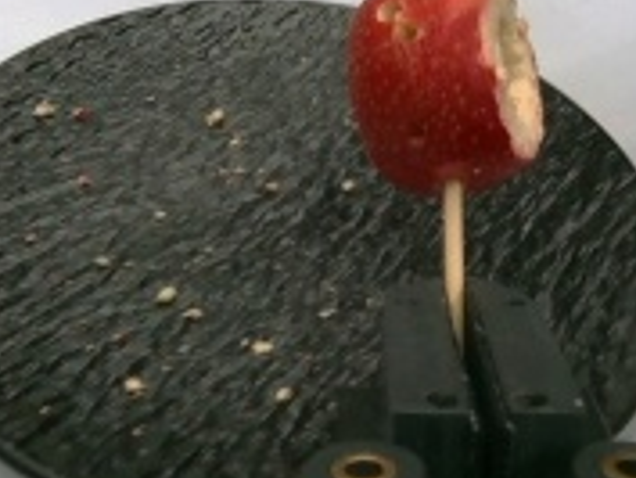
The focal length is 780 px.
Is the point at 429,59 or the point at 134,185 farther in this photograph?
the point at 134,185

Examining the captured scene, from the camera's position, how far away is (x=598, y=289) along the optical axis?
0.21 metres

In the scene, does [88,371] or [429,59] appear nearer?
[429,59]

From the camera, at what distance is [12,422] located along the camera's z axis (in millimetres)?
159

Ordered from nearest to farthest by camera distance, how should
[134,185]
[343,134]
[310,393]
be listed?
[310,393]
[134,185]
[343,134]

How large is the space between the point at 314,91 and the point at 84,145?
7.9 centimetres

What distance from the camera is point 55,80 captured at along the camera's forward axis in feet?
0.82

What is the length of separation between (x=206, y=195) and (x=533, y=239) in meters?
0.10

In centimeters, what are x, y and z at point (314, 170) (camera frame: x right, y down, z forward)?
(-0.1, -2.1, 24.6)

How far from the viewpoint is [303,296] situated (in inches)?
8.17

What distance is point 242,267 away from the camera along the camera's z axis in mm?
213

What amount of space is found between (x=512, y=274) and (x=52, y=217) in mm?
127

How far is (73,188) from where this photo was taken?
0.739 ft

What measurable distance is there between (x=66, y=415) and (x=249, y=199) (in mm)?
90

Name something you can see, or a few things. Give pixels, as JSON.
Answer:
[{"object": "skewer", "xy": [450, 239]}]

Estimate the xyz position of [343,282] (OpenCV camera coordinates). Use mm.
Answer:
(7, 12, 213)

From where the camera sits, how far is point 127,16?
0.28 metres

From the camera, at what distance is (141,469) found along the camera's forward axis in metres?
0.16
